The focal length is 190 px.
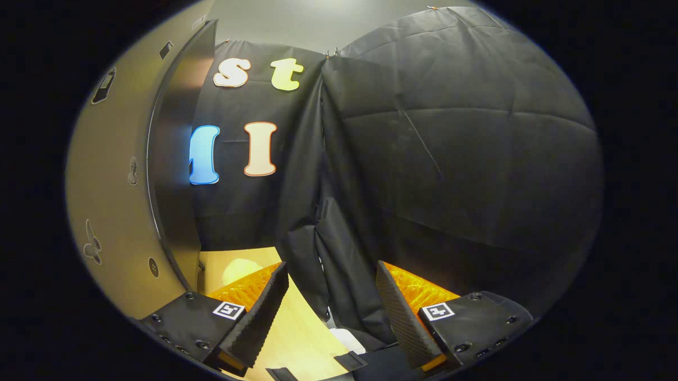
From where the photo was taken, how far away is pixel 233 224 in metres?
0.774

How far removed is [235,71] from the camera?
605 millimetres

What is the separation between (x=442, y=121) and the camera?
1.255 feet

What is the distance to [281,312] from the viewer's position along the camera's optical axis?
0.410m

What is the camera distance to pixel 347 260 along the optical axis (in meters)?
0.847

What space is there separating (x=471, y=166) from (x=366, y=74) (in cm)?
56.8

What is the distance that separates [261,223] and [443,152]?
2.916 ft

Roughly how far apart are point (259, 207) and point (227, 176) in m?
0.248

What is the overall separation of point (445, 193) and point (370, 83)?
525 millimetres

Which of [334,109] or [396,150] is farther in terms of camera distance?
[334,109]

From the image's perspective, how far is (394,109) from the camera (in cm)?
50.4

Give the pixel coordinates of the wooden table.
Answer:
(299, 338)

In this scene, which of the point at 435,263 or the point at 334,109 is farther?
the point at 334,109

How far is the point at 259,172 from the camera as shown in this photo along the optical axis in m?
0.824

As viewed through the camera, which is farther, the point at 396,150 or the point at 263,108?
the point at 263,108

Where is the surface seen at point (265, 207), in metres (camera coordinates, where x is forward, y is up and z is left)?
(0.876, -0.101, 0.382)

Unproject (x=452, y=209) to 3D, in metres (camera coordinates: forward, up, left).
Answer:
(0.400, -0.057, -0.299)

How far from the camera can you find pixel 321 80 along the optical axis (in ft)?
2.898
